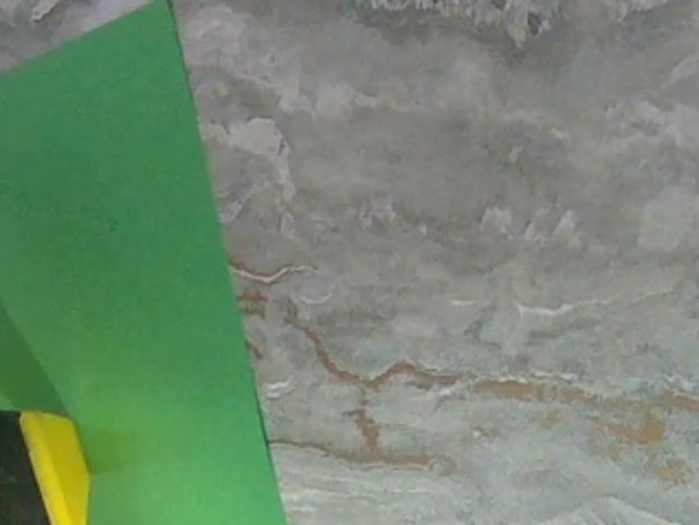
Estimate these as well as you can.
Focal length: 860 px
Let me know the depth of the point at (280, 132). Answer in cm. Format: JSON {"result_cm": 16.0}
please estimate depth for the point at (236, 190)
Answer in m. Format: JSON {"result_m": 0.168}
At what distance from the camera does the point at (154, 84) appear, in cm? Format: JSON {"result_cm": 17.6}
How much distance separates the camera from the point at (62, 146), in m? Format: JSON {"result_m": 0.195}
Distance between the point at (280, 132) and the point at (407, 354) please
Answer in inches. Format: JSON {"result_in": 1.9}
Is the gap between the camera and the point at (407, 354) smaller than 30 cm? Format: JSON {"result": true}
